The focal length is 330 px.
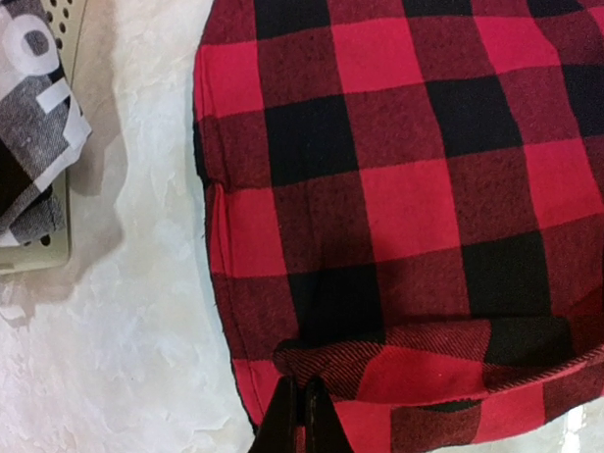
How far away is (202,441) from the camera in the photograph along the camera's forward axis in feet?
0.509

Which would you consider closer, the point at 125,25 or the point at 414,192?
the point at 414,192

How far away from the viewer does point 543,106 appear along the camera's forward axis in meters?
0.128

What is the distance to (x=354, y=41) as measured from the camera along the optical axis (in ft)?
0.475

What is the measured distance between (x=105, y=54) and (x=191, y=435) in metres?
0.248

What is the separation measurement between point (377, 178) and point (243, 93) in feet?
0.252

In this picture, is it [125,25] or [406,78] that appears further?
[125,25]

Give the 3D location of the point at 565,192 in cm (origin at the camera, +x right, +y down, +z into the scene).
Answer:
(12.6, -1.5, 12.5)

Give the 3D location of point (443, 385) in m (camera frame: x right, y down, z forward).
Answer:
(0.061, 0.069, 0.125)

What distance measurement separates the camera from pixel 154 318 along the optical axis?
6.41 inches

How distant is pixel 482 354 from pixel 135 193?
192 millimetres

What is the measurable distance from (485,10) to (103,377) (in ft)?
1.012

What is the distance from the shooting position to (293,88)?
149 millimetres

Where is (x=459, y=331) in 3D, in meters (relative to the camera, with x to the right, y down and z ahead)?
(0.067, 0.045, 0.127)

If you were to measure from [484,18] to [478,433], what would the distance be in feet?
0.690

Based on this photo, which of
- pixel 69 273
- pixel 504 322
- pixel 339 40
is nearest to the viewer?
pixel 504 322

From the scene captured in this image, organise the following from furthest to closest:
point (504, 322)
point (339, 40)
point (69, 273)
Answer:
point (69, 273) > point (339, 40) > point (504, 322)

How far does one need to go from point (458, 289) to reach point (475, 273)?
0.034 feet

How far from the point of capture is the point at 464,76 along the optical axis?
0.445 ft

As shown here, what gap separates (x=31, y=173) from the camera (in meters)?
0.111

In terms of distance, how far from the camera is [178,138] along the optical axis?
0.165m

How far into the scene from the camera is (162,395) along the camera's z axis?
0.526 ft

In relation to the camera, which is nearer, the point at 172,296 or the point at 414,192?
the point at 414,192
